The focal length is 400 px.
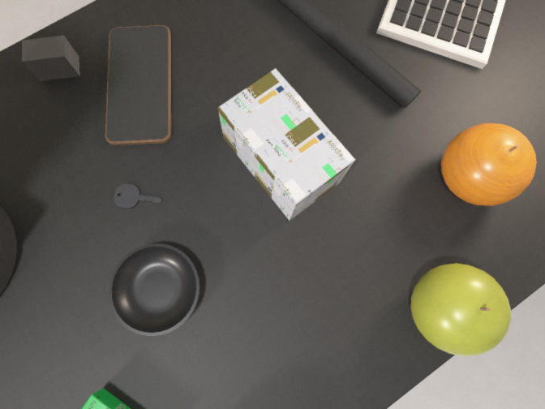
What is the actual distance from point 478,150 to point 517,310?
0.87 meters

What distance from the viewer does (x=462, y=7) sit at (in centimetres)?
48.0

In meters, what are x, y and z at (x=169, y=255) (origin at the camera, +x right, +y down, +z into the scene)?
(-0.104, 0.051, 0.396)

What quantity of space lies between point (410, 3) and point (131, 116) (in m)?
0.35

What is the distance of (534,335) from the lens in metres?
1.04

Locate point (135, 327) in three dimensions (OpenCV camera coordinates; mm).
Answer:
(-131, 117, 373)

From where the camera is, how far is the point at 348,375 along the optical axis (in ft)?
1.27

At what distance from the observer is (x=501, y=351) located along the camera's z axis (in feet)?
3.36

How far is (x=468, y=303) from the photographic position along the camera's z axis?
335 mm

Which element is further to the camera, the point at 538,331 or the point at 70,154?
the point at 538,331

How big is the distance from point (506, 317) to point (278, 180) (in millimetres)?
223

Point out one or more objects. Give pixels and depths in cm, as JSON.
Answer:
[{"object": "block", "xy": [50, 58], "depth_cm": 41.4}, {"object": "box", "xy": [283, 143], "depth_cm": 36.5}, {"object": "bowl", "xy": [153, 290], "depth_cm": 39.4}, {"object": "key", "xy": [131, 196], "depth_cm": 41.7}]

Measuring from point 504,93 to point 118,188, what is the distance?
0.45 meters

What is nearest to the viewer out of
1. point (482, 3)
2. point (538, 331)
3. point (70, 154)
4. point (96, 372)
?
point (96, 372)

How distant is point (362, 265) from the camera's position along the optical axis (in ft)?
1.36

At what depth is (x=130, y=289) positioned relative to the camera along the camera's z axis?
0.39 metres

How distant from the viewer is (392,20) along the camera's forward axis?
0.47 m
